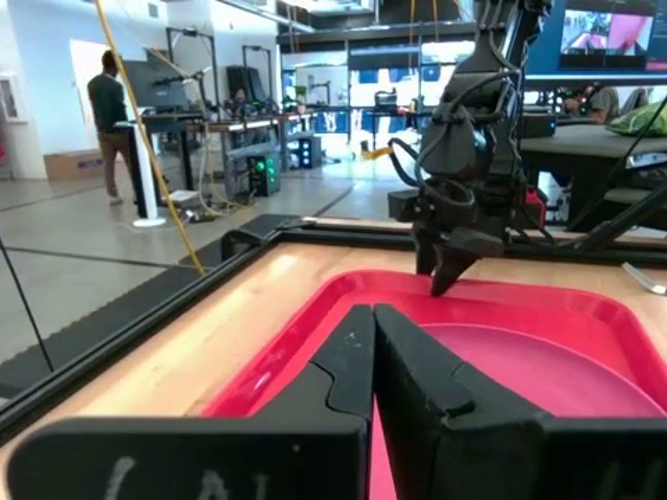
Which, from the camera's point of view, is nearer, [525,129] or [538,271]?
[538,271]

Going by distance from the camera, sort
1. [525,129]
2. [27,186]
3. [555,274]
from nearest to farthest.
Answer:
1. [555,274]
2. [525,129]
3. [27,186]

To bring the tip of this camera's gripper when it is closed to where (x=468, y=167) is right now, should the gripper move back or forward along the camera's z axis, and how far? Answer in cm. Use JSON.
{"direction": "forward", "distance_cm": 35.8}

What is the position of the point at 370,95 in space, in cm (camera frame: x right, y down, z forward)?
(39.2, -164.8, 480.0)

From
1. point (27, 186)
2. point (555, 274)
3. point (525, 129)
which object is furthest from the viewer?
point (27, 186)

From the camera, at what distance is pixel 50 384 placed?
38.3 cm

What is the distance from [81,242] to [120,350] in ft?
11.04

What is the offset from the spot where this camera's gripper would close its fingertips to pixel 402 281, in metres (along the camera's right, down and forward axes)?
(0.079, 0.020, 0.473)

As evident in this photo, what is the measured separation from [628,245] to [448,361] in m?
0.78

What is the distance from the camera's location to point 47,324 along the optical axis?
7.224 feet

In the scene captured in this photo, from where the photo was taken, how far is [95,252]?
315.3 cm

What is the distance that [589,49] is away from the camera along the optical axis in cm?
124.8

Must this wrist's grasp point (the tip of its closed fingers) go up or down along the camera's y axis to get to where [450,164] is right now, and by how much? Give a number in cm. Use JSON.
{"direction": "up", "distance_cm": 11.0}

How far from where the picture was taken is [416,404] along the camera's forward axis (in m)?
0.07

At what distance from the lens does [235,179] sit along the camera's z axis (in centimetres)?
434.8

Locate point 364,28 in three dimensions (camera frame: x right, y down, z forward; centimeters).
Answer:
(32.6, -230.6, 468.6)

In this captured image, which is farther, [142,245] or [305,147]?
[305,147]

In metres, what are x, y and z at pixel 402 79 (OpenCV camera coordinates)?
(0.708, -1.752, 4.641)

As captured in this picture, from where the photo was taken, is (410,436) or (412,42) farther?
(412,42)

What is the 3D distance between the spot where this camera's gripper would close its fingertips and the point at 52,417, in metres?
0.37

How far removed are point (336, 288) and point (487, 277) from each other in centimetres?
22.6

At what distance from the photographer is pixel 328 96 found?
4.89m

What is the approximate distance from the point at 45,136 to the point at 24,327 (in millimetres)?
3801

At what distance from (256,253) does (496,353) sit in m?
0.42

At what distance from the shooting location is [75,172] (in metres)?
5.38

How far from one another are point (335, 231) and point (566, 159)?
52.5cm

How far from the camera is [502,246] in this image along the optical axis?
506 millimetres
